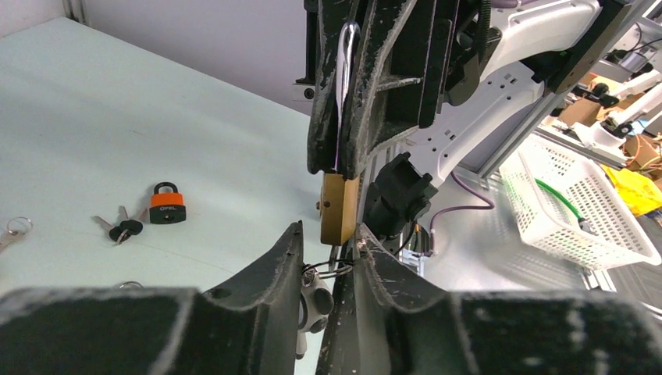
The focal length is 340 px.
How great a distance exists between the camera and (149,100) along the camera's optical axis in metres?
0.627

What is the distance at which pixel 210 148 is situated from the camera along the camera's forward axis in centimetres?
59.5

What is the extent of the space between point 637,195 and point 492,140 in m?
2.852

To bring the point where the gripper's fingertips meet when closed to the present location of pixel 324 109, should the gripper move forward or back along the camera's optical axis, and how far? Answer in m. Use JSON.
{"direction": "back", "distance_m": 0.044}

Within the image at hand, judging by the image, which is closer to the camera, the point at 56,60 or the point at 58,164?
the point at 58,164

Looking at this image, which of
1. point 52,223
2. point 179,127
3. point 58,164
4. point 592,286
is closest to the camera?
point 52,223

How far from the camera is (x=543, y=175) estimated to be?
910 millimetres

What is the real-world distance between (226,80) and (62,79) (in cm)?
31.4

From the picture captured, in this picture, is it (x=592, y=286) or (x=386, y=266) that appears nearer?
(x=386, y=266)

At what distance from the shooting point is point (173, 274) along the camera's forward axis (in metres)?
0.425

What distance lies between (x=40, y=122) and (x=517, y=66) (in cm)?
70.1

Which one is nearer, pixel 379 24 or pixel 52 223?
pixel 379 24

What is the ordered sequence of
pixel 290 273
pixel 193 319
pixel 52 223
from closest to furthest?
pixel 193 319, pixel 290 273, pixel 52 223

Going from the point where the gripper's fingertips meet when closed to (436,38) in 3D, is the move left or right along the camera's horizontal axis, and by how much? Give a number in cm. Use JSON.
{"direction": "right", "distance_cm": 4.9}

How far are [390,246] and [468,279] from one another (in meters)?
0.158

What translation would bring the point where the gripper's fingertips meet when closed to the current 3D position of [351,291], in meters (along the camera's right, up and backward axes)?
(0.028, -0.133, -0.346)

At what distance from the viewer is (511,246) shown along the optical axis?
0.688 meters

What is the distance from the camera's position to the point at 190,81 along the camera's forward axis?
2.319 feet

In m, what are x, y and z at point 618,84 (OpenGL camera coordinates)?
(0.910, 0.329, -1.062)

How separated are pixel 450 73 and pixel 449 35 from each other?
0.393 ft

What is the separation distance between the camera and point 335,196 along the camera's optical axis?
4.39 inches

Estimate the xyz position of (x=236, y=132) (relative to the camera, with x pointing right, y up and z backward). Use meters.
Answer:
(-0.186, 0.107, -0.648)

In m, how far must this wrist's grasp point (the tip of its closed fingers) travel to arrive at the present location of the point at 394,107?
0.065

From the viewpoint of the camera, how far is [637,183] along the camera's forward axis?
2.786 meters

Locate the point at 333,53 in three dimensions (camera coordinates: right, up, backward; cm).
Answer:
(0.0, 4.6, -11.5)

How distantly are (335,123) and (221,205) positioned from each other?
0.453 m

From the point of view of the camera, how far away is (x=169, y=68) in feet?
2.345
